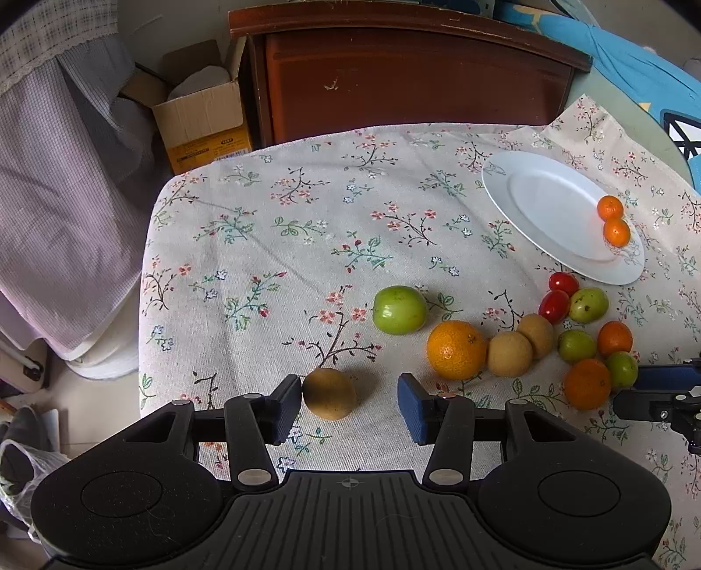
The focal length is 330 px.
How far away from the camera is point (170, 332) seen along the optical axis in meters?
0.189

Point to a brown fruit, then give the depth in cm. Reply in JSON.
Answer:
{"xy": [330, 393], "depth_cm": 15.3}

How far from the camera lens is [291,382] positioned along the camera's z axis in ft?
0.452

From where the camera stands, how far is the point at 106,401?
46.9 cm

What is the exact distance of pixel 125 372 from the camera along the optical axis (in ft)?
1.632

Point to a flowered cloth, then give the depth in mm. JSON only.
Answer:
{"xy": [263, 228], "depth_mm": 253}

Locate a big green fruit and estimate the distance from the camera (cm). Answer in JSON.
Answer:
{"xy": [400, 309], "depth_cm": 18.2}

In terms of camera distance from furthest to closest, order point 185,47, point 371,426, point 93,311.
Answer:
point 185,47 → point 93,311 → point 371,426

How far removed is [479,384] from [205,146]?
18.24 inches

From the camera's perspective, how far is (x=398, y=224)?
26.1cm

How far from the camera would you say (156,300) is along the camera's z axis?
0.203 meters

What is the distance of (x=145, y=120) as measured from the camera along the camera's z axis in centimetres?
32.7

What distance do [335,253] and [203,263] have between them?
0.329 ft

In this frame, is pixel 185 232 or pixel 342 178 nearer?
pixel 185 232

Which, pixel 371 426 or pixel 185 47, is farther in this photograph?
pixel 185 47

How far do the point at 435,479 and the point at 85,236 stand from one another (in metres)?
0.478

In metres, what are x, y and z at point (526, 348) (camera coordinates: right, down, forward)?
(0.099, 0.026, 0.166)

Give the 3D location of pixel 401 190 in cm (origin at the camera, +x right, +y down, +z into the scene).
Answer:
(4.5, -10.2, 28.3)

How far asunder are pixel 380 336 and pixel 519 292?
0.113m

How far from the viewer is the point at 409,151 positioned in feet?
1.053
